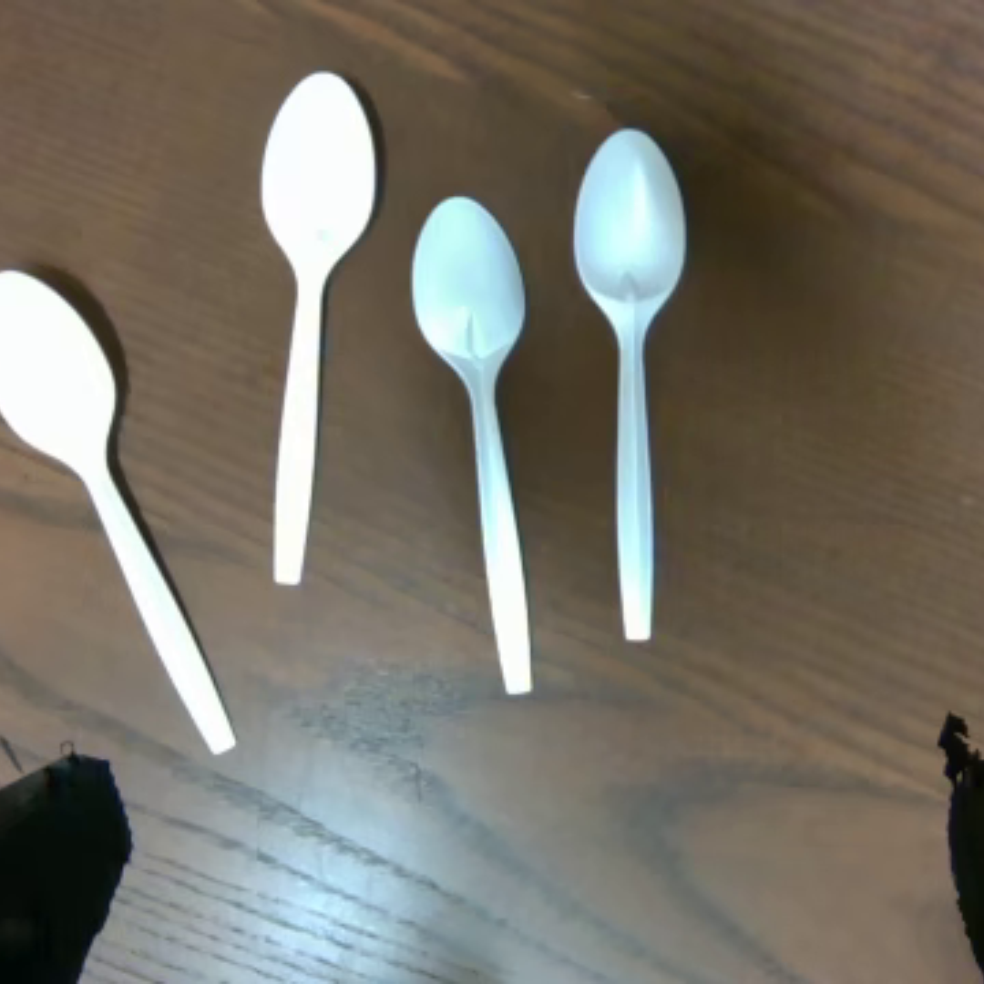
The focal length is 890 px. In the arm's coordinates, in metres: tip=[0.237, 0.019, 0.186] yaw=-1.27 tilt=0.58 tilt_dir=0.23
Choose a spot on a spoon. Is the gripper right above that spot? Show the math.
Spoon: pixel (42, 359)
Spot straight below the gripper: (494, 668)
Error right in the image ~ -0.148 m
Error up in the image ~ 0.098 m
Image right, in the arm's axes = (cos(yaw), sin(yaw)) = (cos(-1.27), sin(-1.27)) = (0.296, -0.955)
Image up, in the arm's axes = (-sin(yaw), cos(yaw)) = (0.955, 0.296)
Move = error right * image right + error up * image up = -0.148 * (0.296, -0.955) + 0.098 * (0.955, 0.296) = (0.050, 0.170) m
Goal = tip + move = (0.237, 0.019) + (0.050, 0.170) = (0.287, 0.189) m
Distance to move = sqrt(0.050**2 + 0.170**2) = 0.177 m
Lined up (within 0.02 m)? 0.177 >= 0.02, so no
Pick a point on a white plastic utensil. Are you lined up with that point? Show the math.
White plastic utensil: pixel (321, 176)
Spot straight below the gripper: (494, 668)
Error right in the image ~ -0.061 m
Error up in the image ~ 0.162 m
Image right, in the arm's axes = (cos(yaw), sin(yaw)) = (cos(-1.27), sin(-1.27)) = (0.296, -0.955)
Image up, in the arm's axes = (-sin(yaw), cos(yaw)) = (0.955, 0.296)
Move = error right * image right + error up * image up = -0.061 * (0.296, -0.955) + 0.162 * (0.955, 0.296) = (0.137, 0.106) m
Goal = tip + move = (0.237, 0.019) + (0.137, 0.106) = (0.374, 0.125) m
Distance to move = sqrt(0.137**2 + 0.106**2) = 0.173 m
Lined up (within 0.02 m)? 0.173 >= 0.02, so no
